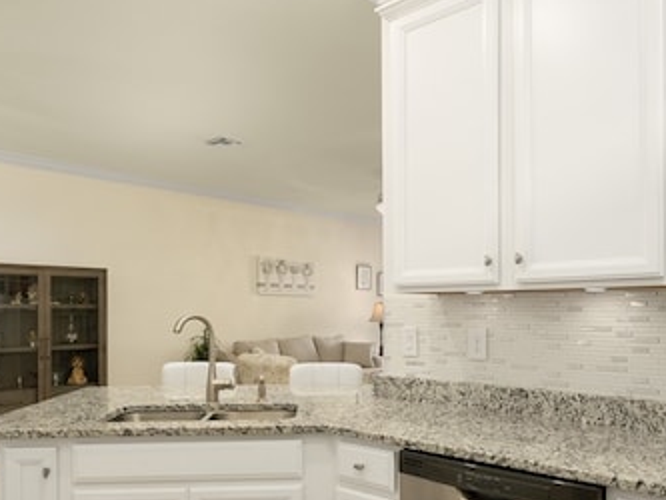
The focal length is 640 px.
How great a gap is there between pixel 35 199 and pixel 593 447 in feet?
17.3

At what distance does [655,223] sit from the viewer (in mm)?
1715

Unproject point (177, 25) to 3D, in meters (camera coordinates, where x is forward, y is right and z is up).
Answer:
(3.12, -0.72, 1.03)

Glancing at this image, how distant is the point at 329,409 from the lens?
2.40m

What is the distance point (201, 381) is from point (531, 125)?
6.98 ft

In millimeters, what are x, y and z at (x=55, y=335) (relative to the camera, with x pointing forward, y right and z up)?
(5579, -2404, -754)

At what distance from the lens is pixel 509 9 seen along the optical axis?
2.13 m

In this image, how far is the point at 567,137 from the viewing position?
1929 mm

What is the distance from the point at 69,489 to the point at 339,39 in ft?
7.72

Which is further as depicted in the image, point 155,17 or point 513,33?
point 155,17

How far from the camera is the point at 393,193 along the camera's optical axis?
243 cm

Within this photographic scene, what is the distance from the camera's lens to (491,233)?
2088 mm

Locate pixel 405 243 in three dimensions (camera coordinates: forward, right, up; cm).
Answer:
(235, 27, 2)

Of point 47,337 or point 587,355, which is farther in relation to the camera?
point 47,337

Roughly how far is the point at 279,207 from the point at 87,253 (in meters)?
2.42

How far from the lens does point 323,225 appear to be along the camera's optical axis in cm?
829

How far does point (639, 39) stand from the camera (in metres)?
1.80

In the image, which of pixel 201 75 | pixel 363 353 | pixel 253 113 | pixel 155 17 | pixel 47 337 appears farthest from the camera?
pixel 363 353

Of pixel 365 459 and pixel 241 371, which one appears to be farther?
pixel 241 371

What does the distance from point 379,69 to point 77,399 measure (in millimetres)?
2321

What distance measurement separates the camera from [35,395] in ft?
17.5

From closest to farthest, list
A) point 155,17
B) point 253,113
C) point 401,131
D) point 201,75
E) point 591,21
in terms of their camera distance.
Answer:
point 591,21
point 401,131
point 155,17
point 201,75
point 253,113

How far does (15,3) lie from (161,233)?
3.75 m
